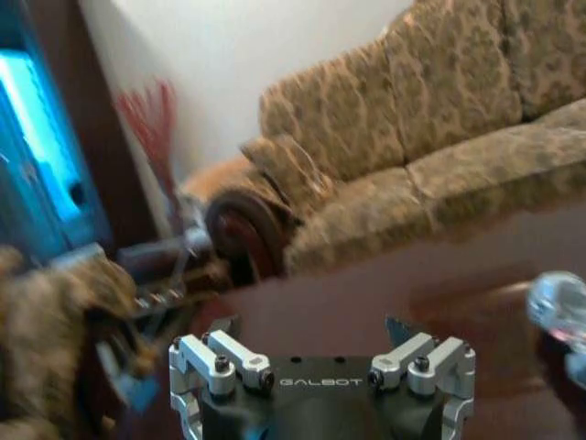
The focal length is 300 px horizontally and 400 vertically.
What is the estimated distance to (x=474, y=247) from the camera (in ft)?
1.69

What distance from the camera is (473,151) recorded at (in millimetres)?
1137

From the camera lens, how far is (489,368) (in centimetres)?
30.3

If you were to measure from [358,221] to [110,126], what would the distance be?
195.0cm

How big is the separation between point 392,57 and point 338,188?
0.57 meters

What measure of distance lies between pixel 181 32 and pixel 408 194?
1.72 meters

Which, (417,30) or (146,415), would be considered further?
(417,30)

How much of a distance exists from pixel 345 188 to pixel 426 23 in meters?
0.71

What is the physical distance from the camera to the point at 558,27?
1241 millimetres

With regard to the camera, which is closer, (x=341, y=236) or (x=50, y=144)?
(x=341, y=236)

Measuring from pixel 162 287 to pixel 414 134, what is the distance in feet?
4.48

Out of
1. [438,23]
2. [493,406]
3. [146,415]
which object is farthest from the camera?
[438,23]

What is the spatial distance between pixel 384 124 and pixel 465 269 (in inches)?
44.10

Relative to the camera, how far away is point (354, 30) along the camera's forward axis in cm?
172.6

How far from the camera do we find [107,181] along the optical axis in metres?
2.03

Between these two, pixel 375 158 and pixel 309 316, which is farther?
pixel 375 158

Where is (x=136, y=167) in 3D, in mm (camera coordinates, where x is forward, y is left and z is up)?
(2307, 1230, 344)

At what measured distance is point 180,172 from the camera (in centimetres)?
220.7

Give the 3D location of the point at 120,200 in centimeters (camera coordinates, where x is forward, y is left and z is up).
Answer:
(210.7, 124.2, 13.8)

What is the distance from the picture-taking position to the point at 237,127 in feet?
6.63

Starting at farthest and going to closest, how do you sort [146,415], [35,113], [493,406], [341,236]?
[35,113], [341,236], [146,415], [493,406]

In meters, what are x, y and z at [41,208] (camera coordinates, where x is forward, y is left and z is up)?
(2.100, 1.800, 0.094)

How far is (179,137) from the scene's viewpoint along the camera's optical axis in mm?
2149
